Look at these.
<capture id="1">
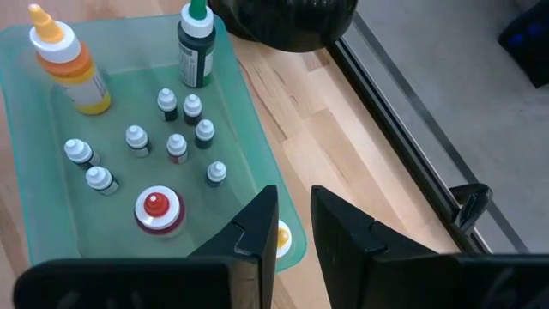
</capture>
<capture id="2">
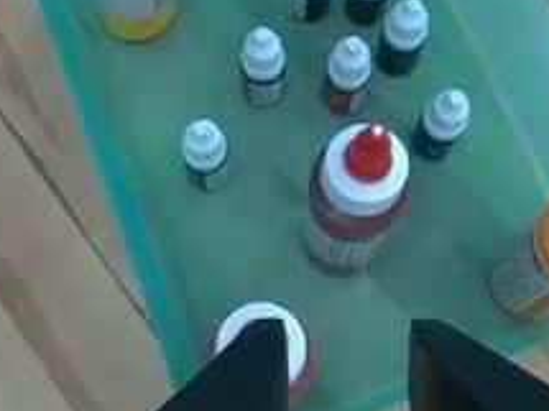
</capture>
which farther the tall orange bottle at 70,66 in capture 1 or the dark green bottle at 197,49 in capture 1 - The dark green bottle
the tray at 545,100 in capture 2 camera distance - 374 millimetres
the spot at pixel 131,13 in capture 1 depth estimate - 329 millimetres
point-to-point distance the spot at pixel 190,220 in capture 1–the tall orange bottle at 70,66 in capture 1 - 163 millimetres
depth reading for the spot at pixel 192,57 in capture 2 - 382 millimetres
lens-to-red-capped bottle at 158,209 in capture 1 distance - 173 millimetres
